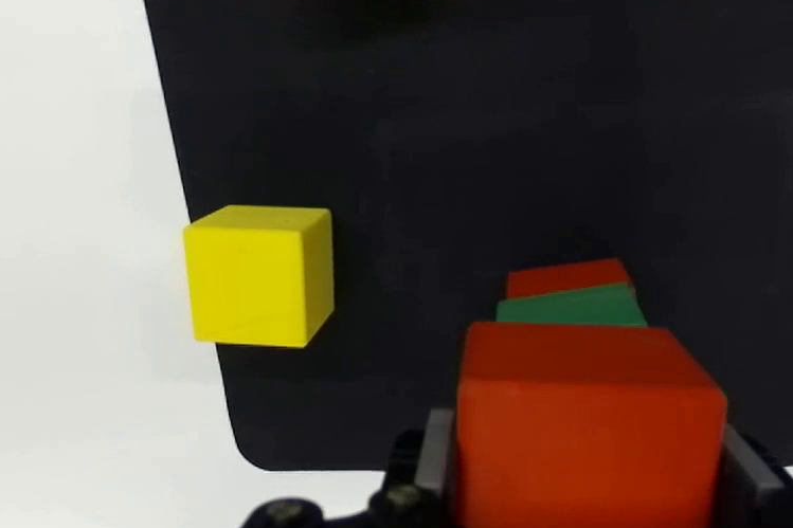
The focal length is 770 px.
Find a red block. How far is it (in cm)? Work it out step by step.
Location: (591, 450)
Endpoints: (457, 453), (715, 480)
Size in the image = √((715 - 457)² + (480 - 453)²) = 259 px
Real size ≈ 5.0 cm
Distance from the camera = focal length · real size / size in the image = 770 · 5.0 / 259 = 14.9 cm
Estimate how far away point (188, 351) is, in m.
0.39
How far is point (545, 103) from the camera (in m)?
0.32
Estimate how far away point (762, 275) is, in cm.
33.7
